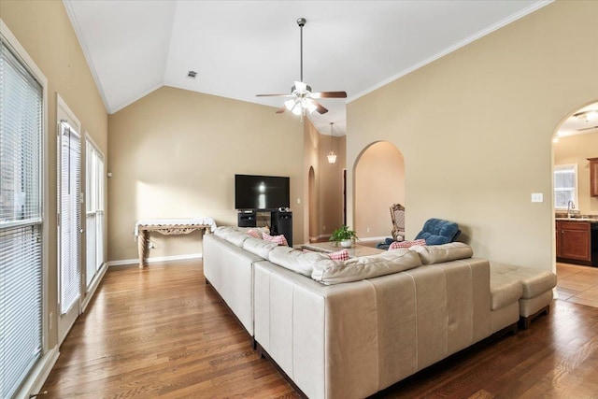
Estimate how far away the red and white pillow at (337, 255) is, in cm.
217.0
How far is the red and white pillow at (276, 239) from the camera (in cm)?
324.8
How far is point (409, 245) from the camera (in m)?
2.992
